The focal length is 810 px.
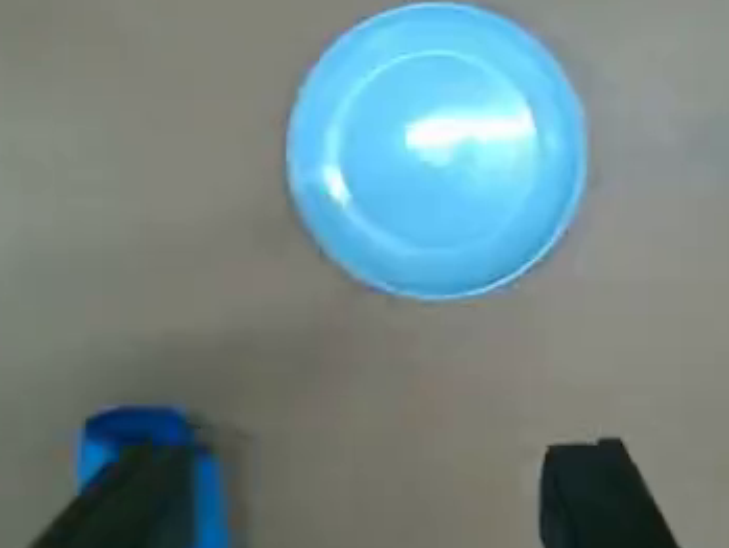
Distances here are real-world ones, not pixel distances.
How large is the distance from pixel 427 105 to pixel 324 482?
0.909 ft

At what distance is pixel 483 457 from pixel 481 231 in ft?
0.53

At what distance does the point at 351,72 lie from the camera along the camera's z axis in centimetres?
54.1

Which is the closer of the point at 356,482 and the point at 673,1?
the point at 673,1

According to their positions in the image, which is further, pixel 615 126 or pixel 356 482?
pixel 356 482

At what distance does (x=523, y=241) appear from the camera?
1.784 feet

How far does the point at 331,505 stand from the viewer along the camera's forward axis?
23.57 inches

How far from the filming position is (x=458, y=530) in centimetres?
59.3

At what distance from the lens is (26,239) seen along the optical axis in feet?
1.94

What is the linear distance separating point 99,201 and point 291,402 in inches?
7.72

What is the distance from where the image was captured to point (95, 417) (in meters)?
0.60

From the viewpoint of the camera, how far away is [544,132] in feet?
1.76

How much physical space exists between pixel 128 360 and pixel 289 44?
0.25 meters

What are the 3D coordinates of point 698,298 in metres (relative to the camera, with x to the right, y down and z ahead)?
(0.235, 0.017, 0.554)

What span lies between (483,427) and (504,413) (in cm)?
1.8

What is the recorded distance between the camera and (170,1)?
21.94 inches

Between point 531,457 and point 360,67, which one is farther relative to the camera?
point 531,457

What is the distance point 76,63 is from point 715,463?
532mm

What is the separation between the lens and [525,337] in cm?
56.9

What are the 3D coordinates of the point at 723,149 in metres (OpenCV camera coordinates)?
(0.249, -0.086, 0.538)

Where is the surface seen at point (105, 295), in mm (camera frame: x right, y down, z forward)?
(-183, 14, 591)
